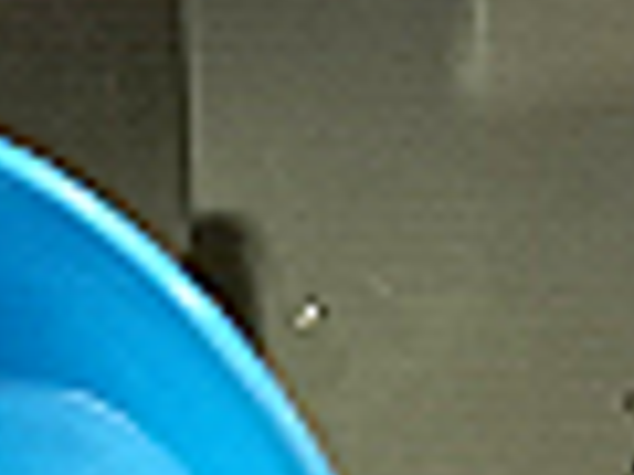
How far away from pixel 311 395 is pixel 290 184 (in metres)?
0.10

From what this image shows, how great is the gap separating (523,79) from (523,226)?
67mm

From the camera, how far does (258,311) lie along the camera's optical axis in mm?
435

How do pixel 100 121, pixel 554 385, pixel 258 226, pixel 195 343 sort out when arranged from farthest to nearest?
pixel 100 121
pixel 258 226
pixel 554 385
pixel 195 343

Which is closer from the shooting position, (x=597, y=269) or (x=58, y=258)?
(x=58, y=258)

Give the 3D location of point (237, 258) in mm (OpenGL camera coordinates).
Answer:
(-37, -10, -443)

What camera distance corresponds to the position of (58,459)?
0.16m

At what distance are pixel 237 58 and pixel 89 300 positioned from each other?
350 millimetres

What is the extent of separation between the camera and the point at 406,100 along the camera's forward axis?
1.467ft

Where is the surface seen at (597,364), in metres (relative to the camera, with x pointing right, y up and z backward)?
(0.111, -0.052, -0.398)

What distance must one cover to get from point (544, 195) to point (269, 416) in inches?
12.81

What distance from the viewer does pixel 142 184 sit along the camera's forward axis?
1.617ft

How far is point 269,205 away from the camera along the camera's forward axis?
0.45m

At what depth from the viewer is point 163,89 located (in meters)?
0.51

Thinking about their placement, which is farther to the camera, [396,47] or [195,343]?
[396,47]

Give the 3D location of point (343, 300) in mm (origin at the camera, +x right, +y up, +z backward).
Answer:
(11, -29, -428)

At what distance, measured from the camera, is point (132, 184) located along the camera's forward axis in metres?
0.49

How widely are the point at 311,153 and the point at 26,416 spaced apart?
299 mm

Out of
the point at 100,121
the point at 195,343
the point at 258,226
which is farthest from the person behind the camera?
the point at 100,121

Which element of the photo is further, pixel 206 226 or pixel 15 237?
pixel 206 226

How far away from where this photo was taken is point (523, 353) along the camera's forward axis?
1.330 feet

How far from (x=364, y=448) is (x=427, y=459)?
0.088 ft

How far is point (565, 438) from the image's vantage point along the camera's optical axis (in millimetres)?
392
